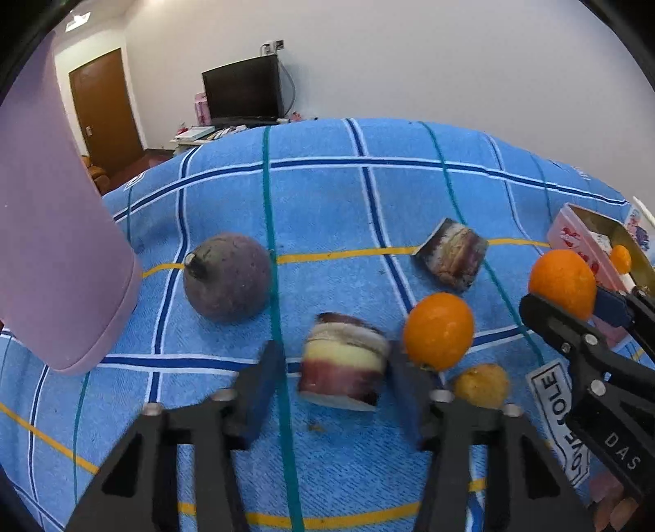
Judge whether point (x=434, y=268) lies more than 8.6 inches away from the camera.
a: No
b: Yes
a: No

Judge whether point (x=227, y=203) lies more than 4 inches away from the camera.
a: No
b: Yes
b: Yes

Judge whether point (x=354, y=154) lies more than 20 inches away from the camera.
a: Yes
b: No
b: No

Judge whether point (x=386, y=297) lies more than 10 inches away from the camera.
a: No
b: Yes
a: No

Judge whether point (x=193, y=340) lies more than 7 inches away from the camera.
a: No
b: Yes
a: No

